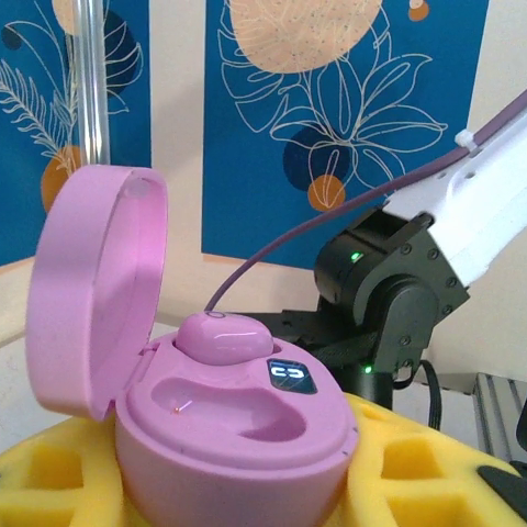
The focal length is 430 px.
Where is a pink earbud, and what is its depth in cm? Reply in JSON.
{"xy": [215, 339], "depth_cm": 8.9}
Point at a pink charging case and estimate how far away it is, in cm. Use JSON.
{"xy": [262, 430], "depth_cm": 7.4}
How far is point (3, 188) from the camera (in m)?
0.70
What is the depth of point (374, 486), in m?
0.06
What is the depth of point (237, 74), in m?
0.72
